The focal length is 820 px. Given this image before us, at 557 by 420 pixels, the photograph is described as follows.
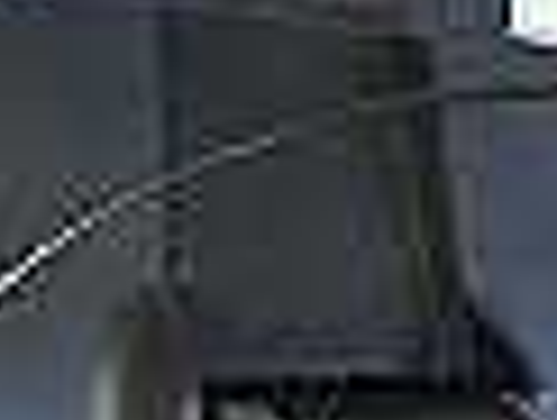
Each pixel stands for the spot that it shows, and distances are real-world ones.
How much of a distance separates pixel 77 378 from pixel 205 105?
0.198 meters

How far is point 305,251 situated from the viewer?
51.2cm

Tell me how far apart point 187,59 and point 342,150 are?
0.120 metres

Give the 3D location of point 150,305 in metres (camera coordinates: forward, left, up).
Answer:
(0.427, 0.067, -0.050)

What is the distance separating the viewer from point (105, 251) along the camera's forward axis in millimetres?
424

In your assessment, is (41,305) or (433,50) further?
(433,50)

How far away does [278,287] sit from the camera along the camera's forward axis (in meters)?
0.494

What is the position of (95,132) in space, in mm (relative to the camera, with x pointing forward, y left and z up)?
(439, 99, 42)

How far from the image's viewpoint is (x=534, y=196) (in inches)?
22.44

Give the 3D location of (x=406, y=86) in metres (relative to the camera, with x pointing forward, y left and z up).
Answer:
(0.580, -0.089, 0.087)

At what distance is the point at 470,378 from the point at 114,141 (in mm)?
259

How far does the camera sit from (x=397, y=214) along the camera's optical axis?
1.818 feet

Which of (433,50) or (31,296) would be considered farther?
(433,50)

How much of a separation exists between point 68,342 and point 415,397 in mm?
182

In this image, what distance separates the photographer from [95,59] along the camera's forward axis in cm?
45.0

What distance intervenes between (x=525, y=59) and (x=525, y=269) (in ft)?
0.513

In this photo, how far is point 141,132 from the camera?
0.451m

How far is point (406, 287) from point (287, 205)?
0.095 metres

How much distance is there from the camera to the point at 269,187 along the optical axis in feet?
1.695

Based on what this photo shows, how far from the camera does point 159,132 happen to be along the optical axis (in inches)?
17.99
